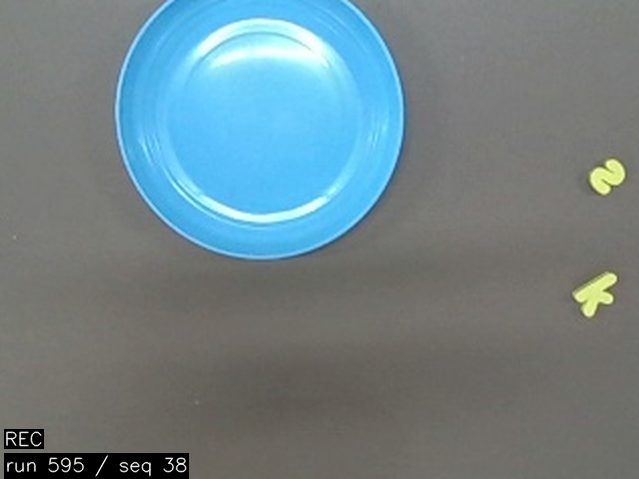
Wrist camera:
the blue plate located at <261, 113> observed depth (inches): 21.8
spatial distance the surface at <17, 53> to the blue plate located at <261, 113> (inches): 7.0
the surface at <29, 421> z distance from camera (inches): 23.9
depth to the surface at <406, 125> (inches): 22.0
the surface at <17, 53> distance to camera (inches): 21.7
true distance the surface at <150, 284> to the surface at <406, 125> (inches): 8.7
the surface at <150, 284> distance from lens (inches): 23.0
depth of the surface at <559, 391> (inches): 23.5
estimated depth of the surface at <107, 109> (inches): 22.0
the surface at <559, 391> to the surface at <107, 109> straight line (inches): 15.6
